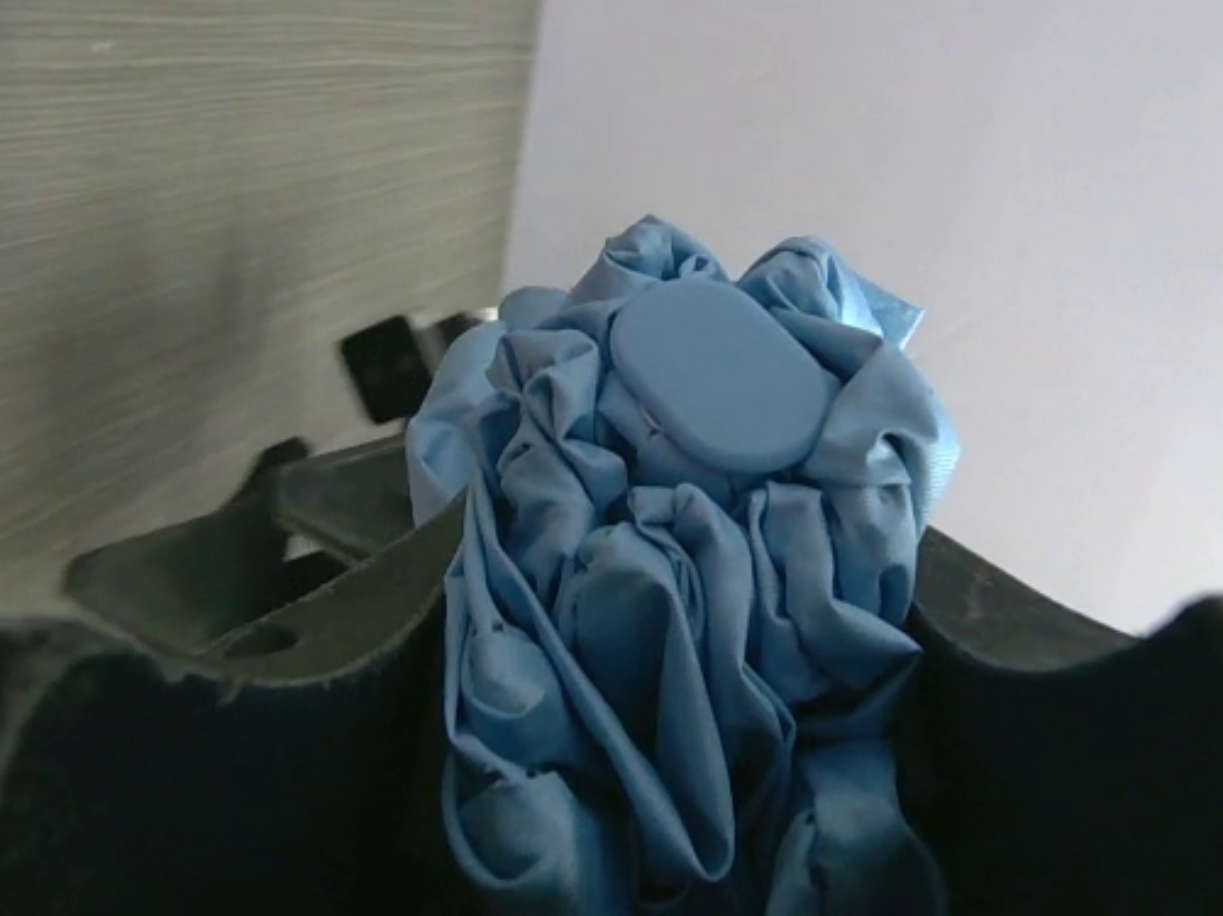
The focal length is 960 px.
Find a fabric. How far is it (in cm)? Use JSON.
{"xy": [682, 658], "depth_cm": 7.1}
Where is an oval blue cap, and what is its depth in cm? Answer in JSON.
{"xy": [718, 377], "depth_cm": 8.4}
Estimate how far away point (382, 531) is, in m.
0.27
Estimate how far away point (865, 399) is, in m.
0.08
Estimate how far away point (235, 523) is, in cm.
32.9
